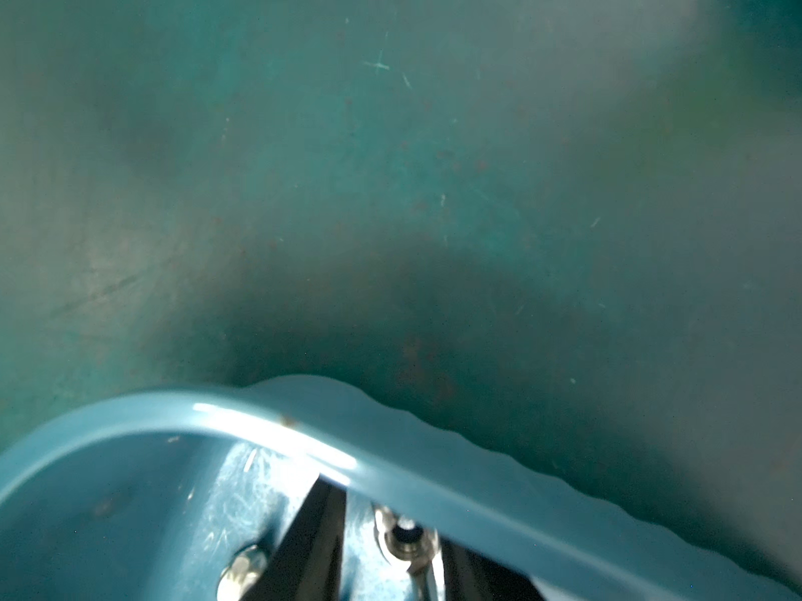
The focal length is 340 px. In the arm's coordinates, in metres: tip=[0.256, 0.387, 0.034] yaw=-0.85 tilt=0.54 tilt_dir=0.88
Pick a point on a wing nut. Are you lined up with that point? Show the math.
Wing nut: pixel (402, 539)
Where the gripper would land: (388, 460)
Gap right in the image ≈ 0.006 m
Gap up in the image ≈ -0.019 m
Image right, in the arm's axes = (cos(yaw), sin(yaw)) = (cos(-0.85), sin(-0.85)) = (0.660, -0.751)
Image up, in the arm's axes = (-sin(yaw), cos(yaw)) = (0.751, 0.660)
Move = gap right * image right + gap up * image up = 0.006 * (0.660, -0.751) + (-0.019) * (0.751, 0.660) = (-0.010, -0.017) m
Target = tip + move = (0.256, 0.387) + (-0.010, -0.017) = (0.246, 0.370) m
Distance to move = sqrt((-0.010)^2 + (-0.017)^2) = 0.01972 m
Lined up (within 0.02 m)? 0.01972 < 0.02, so yes
